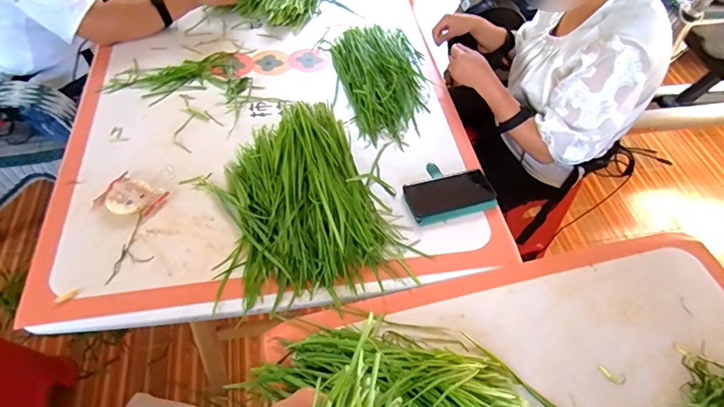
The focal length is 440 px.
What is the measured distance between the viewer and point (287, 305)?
27.40 inches

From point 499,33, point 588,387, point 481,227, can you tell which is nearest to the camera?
point 588,387

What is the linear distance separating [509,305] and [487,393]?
0.576ft

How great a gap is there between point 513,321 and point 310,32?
89.0 centimetres

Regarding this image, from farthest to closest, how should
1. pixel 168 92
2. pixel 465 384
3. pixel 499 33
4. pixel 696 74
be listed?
1. pixel 696 74
2. pixel 499 33
3. pixel 168 92
4. pixel 465 384

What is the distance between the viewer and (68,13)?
1016mm

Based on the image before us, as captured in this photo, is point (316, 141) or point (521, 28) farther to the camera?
point (521, 28)

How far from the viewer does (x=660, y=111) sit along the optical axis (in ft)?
6.163

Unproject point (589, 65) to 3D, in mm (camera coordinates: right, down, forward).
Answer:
(437, -266, 845)

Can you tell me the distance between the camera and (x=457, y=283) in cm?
73.9

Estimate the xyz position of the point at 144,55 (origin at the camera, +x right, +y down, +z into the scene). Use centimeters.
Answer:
(-52.3, -35.7, 105.5)

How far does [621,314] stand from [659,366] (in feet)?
0.289

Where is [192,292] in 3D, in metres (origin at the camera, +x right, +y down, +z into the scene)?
(-0.267, 0.141, 0.694)

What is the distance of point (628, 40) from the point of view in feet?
2.660

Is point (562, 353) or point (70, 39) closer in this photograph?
point (562, 353)

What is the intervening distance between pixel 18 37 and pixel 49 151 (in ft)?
1.200

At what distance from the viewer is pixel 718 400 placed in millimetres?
634

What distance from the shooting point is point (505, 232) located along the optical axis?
806 millimetres

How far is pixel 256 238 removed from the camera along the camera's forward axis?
0.747 metres

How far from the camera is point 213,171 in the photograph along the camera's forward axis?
2.776 feet

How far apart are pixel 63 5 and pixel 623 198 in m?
2.309

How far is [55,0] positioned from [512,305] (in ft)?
3.809
